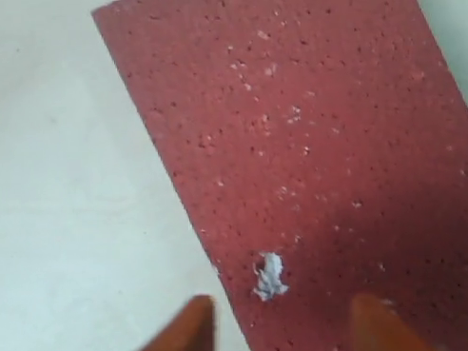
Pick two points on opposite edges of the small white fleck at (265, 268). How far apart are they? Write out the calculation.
Physical span ≈ 1.6 cm
Edge pixels: (262, 253), (272, 297)
Apparent span = √((272 − 262)² + (297 − 253)²) = 45 px
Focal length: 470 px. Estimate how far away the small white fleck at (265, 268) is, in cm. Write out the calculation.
Depth = focal length × physical span ÷ apparent span = 470 × 1.6 ÷ 45 = 16.7 cm
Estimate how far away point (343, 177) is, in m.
0.175
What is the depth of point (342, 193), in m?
0.174
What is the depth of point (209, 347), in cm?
10.9
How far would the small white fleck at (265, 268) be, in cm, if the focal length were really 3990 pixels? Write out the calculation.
Depth = focal length × physical span ÷ apparent span = 3990 × 1.6 ÷ 45 = 141.9 cm
